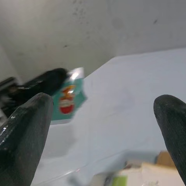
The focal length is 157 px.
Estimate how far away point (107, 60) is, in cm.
86.3
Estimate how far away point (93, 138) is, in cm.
31.2
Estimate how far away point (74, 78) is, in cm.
22.0
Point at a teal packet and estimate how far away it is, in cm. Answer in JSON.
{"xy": [68, 99], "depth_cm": 21.0}
